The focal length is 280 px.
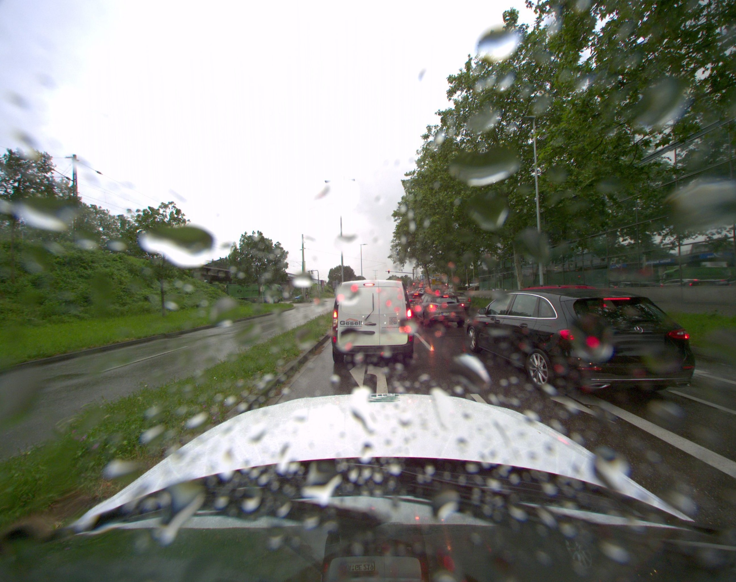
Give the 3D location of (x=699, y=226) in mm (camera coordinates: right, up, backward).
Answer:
(27738, 5310, -23408)

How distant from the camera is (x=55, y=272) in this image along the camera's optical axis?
1873cm

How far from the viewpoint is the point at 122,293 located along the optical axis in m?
20.5

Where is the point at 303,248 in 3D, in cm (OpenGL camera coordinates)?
(-1335, 775, -5313)

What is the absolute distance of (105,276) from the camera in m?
22.3

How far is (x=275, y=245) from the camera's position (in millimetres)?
33421

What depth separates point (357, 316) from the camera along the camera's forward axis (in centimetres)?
562

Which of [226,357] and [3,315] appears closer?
[226,357]

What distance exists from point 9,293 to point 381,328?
877 inches

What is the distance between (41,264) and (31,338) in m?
13.4

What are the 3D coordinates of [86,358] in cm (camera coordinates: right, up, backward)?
(-978, -232, -940)

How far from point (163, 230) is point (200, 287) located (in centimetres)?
1791

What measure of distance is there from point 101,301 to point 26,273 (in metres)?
4.40

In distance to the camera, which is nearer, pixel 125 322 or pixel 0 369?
pixel 0 369

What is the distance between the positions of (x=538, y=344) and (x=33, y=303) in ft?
75.6

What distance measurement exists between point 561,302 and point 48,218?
82.7 feet

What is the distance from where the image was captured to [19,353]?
8.05 meters

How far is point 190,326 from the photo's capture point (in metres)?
14.8

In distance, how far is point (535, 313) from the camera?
14.7ft

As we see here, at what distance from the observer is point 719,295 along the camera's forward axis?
48.5ft

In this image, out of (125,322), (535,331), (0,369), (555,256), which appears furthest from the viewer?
(555,256)

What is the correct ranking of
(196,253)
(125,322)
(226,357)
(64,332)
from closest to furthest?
(226,357)
(64,332)
(125,322)
(196,253)
